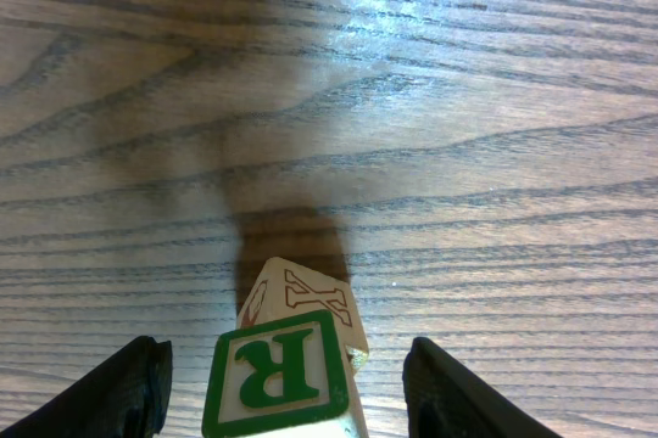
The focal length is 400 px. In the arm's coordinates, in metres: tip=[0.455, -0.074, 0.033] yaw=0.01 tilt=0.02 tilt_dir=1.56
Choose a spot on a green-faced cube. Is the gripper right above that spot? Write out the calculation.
Green-faced cube: at (282, 388)
Going straight down, the gripper lands at: (271, 313)
Error right in the image ~ 0.002 m
Error up in the image ~ 0.008 m (measured in the arm's xy plane; from this camera angle, the point appears below the landing spot)
Image right, in the arm's axes = (cos(yaw), sin(yaw)) = (cos(0.01), sin(0.01)) = (1.000, 0.010)
Image up, in the arm's axes = (-sin(yaw), cos(yaw)) = (-0.010, 1.000)
Move = error right * image right + error up * image up = 0.002 * (1.000, 0.010) + 0.008 * (-0.010, 1.000) = (0.002, 0.008) m
New position = tip + move = (0.455, -0.074) + (0.002, 0.008) = (0.457, -0.066) m
Length of the move = sqrt(0.002**2 + 0.008**2) = 0.008 m
Lined up (within 0.02 m)? 0.008 < 0.02, so yes
